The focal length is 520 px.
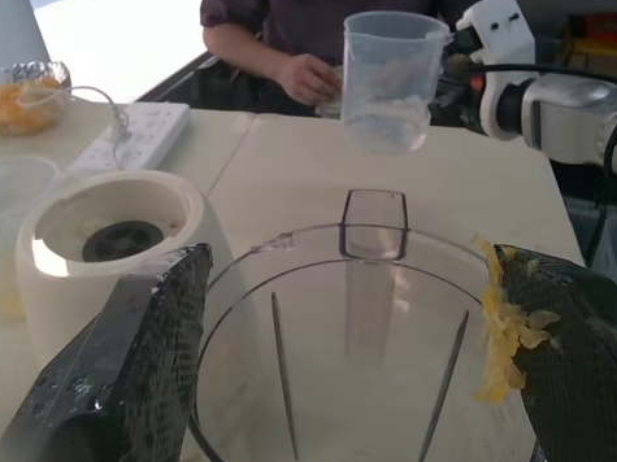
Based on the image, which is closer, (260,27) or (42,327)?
(42,327)

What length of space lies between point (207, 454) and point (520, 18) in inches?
16.12

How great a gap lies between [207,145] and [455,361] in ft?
1.660

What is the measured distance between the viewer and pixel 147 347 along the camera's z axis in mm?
67

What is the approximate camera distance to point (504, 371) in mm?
90

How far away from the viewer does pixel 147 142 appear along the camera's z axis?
2.012 ft

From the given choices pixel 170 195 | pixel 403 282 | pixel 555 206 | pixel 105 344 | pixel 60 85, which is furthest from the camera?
pixel 60 85

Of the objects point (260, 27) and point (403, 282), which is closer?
point (403, 282)

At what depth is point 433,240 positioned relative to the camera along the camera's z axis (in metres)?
0.216

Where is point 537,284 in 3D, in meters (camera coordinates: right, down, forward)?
(0.037, 0.009, 0.084)

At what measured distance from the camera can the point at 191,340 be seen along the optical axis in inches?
3.62

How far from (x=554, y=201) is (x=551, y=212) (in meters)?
0.022

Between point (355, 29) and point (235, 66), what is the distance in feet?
2.117

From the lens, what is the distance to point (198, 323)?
96mm

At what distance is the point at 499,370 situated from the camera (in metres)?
0.090

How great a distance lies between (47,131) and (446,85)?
530 mm

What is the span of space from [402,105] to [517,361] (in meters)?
0.370

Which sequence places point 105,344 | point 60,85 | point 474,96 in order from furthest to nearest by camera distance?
1. point 60,85
2. point 474,96
3. point 105,344

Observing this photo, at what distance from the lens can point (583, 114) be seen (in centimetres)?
35.8

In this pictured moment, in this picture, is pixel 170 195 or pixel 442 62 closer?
pixel 170 195

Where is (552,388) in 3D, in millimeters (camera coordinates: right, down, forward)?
(38, 25, 81)

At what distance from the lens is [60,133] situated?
68.0 centimetres

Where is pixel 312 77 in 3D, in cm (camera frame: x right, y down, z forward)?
(0.5, -26.9, 89.0)
